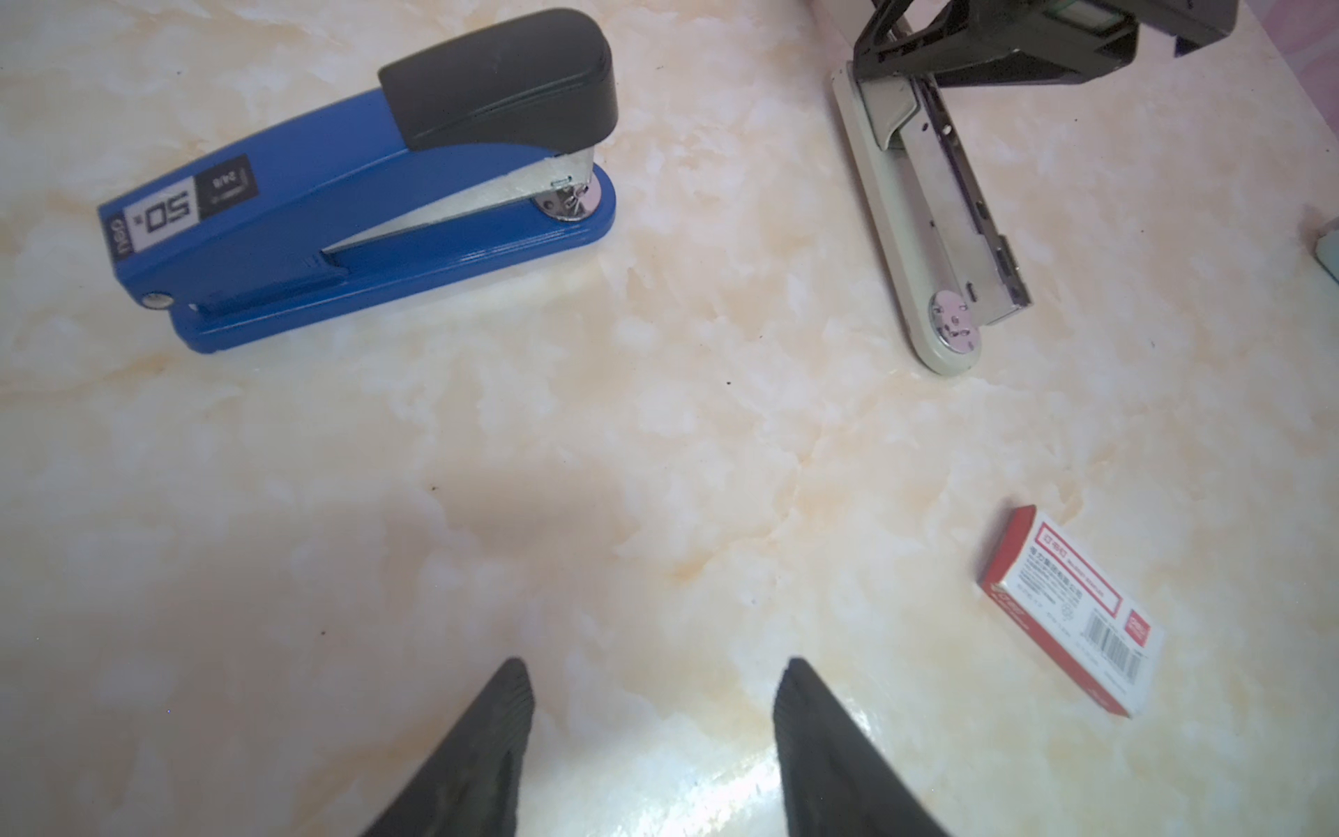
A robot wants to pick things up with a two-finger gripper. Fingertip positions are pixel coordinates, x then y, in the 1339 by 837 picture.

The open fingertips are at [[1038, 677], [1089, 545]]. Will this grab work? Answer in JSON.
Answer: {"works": true}

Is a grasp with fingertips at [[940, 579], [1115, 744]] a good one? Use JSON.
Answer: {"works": false, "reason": "slips"}

